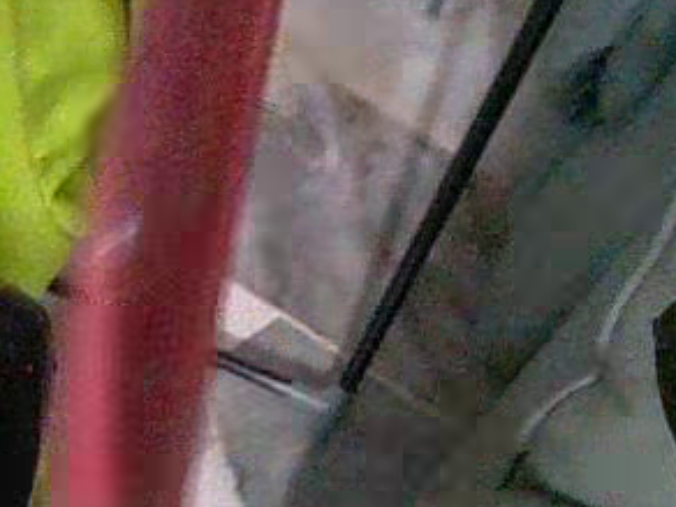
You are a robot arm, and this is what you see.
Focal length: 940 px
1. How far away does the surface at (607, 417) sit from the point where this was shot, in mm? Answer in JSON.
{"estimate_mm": 350}
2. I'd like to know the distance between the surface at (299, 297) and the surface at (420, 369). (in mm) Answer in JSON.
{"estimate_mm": 122}
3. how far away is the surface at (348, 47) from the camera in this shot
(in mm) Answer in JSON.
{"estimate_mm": 931}
